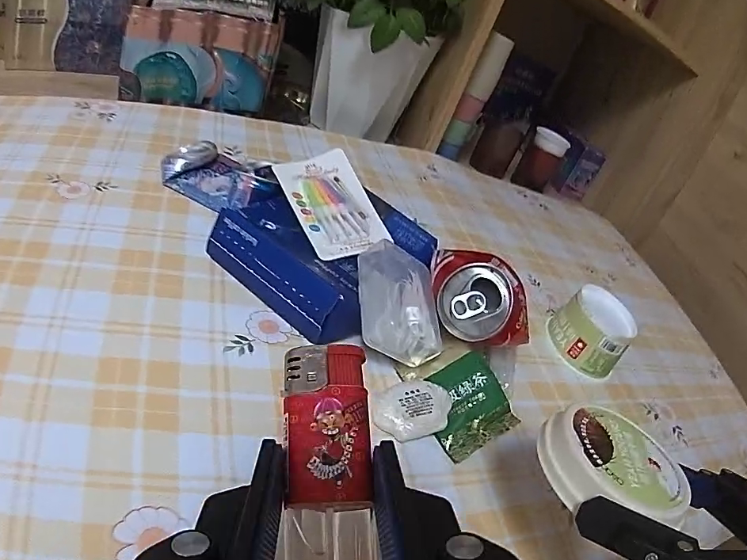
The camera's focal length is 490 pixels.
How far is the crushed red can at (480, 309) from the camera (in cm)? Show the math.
Real size ≈ 6.4 cm
Opposite edges: (480, 251), (480, 343)
Size in pixels = 343 - 251 = 92 px
Distance from the camera = focal length * real size / size in pixels = 490 * 6.4 / 92 = 34.1 cm
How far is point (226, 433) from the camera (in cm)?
26.0
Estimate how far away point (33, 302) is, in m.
0.276
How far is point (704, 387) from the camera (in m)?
0.481
